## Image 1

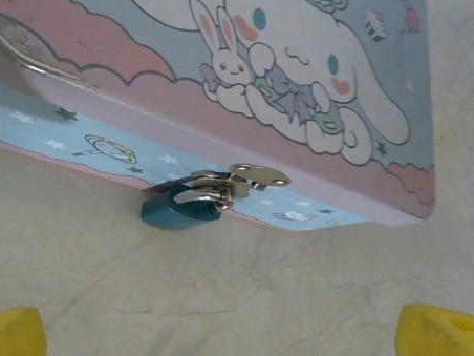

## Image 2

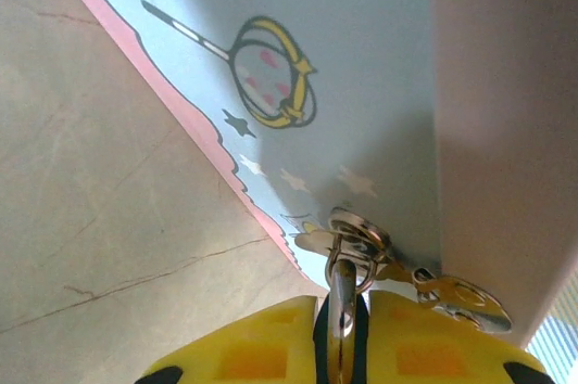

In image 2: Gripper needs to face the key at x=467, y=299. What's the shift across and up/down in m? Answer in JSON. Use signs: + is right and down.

{"right_m": 0.024, "down_m": -0.013}

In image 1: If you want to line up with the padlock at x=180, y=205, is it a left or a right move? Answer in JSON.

{"value": "left"}

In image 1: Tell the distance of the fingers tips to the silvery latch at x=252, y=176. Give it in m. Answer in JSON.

{"value_m": 0.053}

